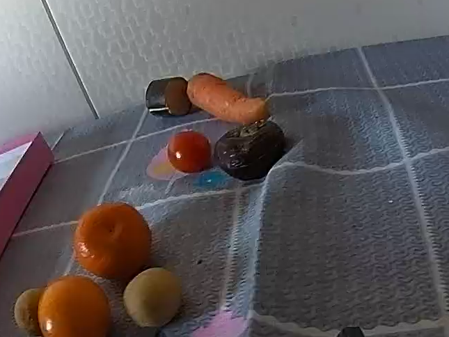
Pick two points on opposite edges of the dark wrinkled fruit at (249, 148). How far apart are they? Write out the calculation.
True span ≈ 4.3 cm
Edges: (228, 174), (273, 121)
Span in the image = √((273 − 228)² + (174 − 121)²) = 70 px
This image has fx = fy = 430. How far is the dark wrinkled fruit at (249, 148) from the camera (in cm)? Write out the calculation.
Distance from the camera = focal length × true span / span in the image = 430 × 4.3 / 70 = 26.4 cm
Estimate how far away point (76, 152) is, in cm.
37.2
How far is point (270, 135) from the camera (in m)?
0.25
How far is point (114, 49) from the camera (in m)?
0.39
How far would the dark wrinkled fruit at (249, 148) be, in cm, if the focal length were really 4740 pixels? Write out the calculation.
Distance from the camera = focal length × true span / span in the image = 4740 × 4.3 / 70 = 291.2 cm
